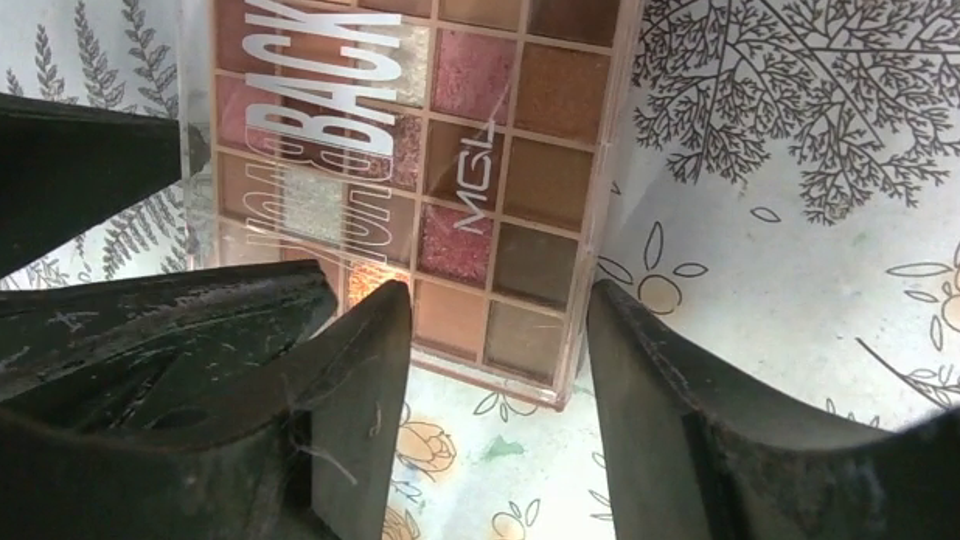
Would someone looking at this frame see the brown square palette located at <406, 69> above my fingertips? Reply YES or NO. YES
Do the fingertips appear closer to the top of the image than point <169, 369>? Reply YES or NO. YES
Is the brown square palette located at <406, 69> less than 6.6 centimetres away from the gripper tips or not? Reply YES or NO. YES
